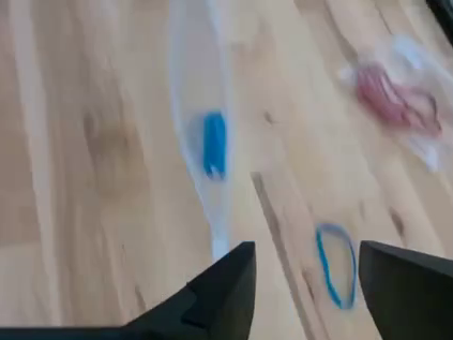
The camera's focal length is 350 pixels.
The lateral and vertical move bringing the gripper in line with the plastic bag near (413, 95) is 0.164 metres to the right and 0.020 metres up.
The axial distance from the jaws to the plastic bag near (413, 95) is 0.355 metres.
